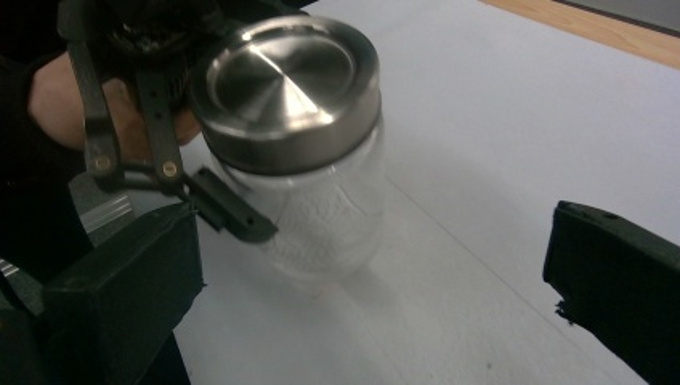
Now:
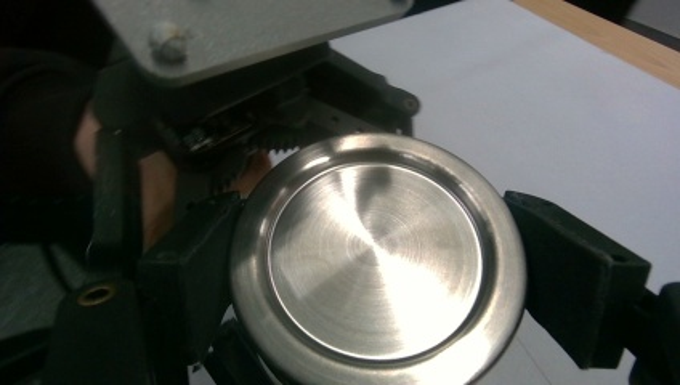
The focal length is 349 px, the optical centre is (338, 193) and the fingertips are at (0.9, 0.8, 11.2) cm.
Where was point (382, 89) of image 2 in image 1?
[279, 6]
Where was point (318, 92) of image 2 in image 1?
[231, 13]
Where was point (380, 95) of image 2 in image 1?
[278, 10]
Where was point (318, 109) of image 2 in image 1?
[233, 24]
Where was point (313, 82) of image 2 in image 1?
[225, 6]
